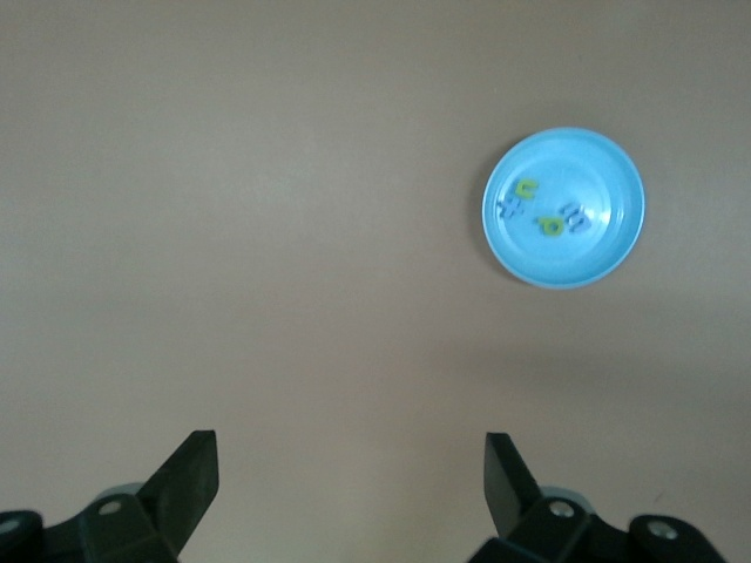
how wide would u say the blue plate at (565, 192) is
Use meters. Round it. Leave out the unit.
0.20
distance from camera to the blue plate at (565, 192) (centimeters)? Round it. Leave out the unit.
59
